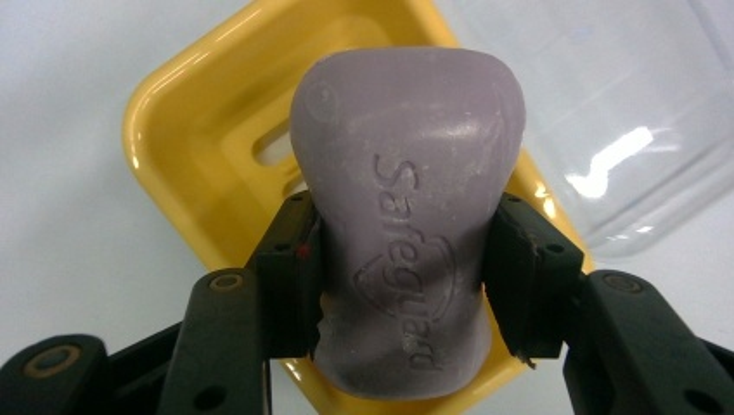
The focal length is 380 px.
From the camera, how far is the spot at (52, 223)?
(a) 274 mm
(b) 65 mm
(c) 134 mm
(c) 134 mm

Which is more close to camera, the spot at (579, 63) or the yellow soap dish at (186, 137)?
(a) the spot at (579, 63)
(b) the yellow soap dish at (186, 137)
(b) the yellow soap dish at (186, 137)

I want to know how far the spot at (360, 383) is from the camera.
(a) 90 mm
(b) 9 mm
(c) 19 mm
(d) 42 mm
(a) 90 mm

